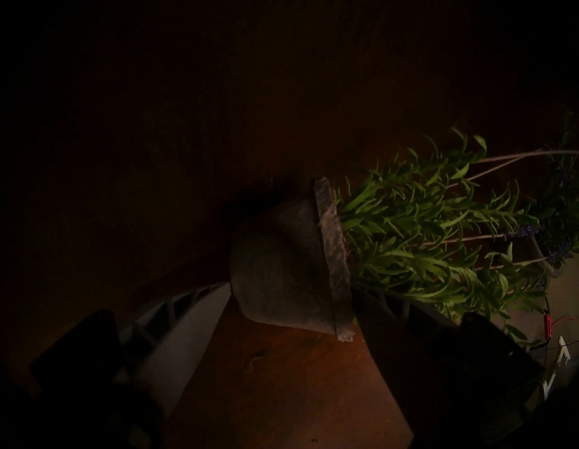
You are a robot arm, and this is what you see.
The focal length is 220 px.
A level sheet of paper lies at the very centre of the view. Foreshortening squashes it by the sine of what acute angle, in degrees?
around 59°

